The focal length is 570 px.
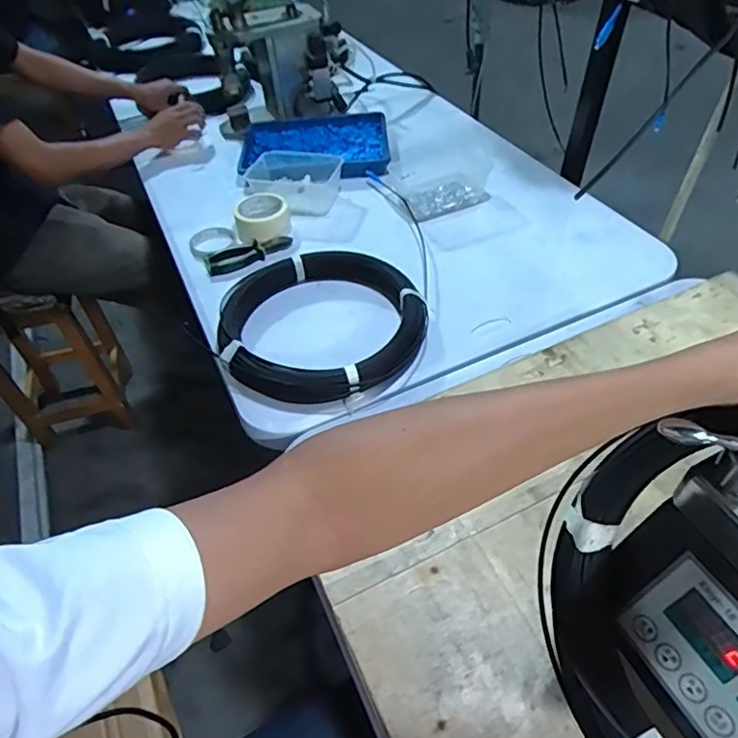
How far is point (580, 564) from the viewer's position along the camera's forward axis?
41.6 cm

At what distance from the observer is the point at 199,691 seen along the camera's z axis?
1.21 metres

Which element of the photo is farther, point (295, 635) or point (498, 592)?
point (295, 635)

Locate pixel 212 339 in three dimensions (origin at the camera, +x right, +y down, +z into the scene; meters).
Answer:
(-0.225, -0.042, 0.812)

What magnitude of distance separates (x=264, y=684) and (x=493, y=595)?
0.87 m

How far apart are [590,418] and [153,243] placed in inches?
50.82

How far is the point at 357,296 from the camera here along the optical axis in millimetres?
914

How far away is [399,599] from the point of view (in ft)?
1.85

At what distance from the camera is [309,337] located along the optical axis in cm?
85.4

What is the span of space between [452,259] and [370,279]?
0.531 ft

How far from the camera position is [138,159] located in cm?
133.9

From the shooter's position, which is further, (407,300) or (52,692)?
(407,300)

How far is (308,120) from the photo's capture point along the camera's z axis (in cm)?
136.7

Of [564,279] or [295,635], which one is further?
[295,635]

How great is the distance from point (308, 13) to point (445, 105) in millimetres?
390

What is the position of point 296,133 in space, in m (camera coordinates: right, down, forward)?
(-0.171, -0.558, 1.339)

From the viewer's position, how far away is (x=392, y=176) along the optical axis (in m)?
1.13

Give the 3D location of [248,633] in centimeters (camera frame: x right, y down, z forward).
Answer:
(-26.9, 59.0, 126.0)

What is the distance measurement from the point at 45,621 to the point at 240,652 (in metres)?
1.16

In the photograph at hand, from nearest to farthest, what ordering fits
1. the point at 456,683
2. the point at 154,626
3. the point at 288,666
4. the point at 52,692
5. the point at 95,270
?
1. the point at 52,692
2. the point at 154,626
3. the point at 456,683
4. the point at 288,666
5. the point at 95,270

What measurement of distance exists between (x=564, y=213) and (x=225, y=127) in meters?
0.86

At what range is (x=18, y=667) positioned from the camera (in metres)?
0.21

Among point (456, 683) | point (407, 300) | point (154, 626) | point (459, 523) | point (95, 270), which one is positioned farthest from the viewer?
point (95, 270)
